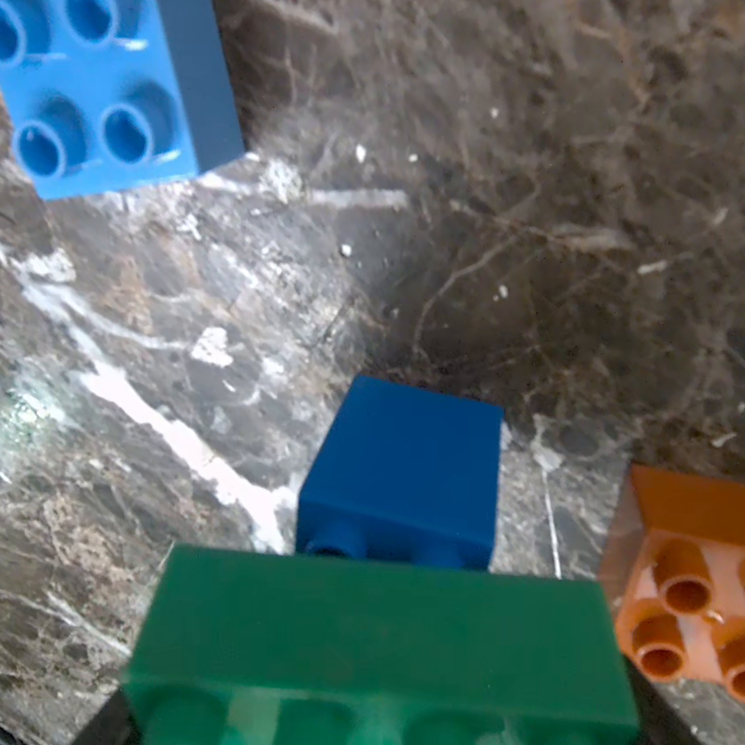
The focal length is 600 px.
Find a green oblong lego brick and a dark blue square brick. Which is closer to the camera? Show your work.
Green oblong lego brick: pixel (379, 653), depth ≈ 7.8 cm
Dark blue square brick: pixel (401, 470), depth ≈ 10.4 cm
Comparison: 7.8 < 10.4
Closer to the camera: green oblong lego brick
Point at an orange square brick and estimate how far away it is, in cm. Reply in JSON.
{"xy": [716, 558], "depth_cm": 10.6}
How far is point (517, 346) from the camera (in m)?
0.118
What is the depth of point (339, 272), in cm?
12.0
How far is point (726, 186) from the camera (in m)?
0.099
